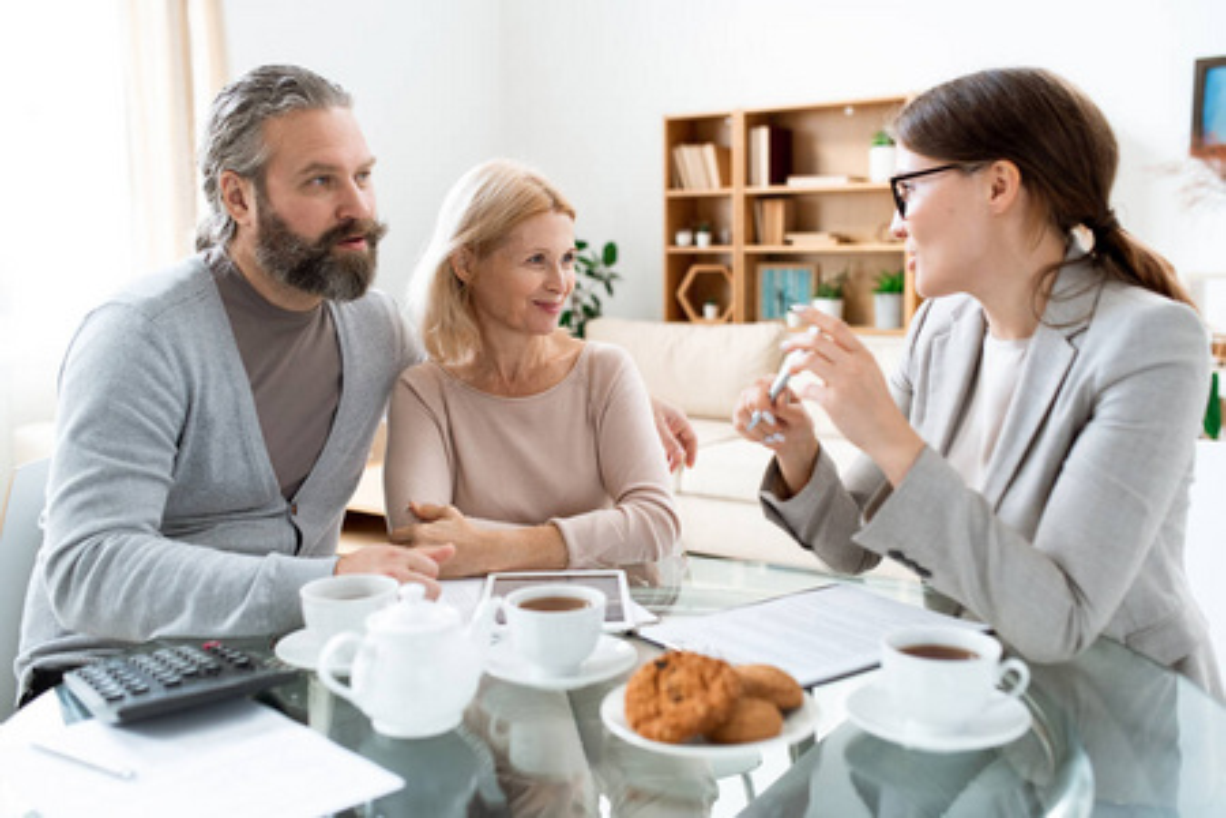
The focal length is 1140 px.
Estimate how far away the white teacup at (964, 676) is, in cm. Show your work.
Edge pixels: (881, 676), (1029, 676)
Actual size across the line of sight ~ 11.6 cm
Apparent size = 1029 - 881 = 148 px
Depth = focal length * actual size / apparent size = 1140 * 11.6 / 148 = 89.4 cm
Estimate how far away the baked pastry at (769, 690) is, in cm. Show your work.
Edge pixels: (734, 669), (803, 699)
Actual size across the line of sight ~ 6.3 cm
Apparent size = sqrt((803 - 734)**2 + (699 - 669)**2) = 75 px
Depth = focal length * actual size / apparent size = 1140 * 6.3 / 75 = 95.8 cm
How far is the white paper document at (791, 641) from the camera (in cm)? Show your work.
Edge pixels: (638, 634), (986, 627)
Actual size across the line of sight ~ 37.2 cm
Apparent size = sqrt((986 - 638)**2 + (634 - 627)**2) = 348 px
Depth = focal length * actual size / apparent size = 1140 * 37.2 / 348 = 121.9 cm
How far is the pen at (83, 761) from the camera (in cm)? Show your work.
Edge pixels: (31, 745), (134, 777)
Actual size across the line of sight ~ 8.5 cm
Apparent size = sqrt((134 - 31)**2 + (777 - 745)**2) = 108 px
Depth = focal length * actual size / apparent size = 1140 * 8.5 / 108 = 89.7 cm
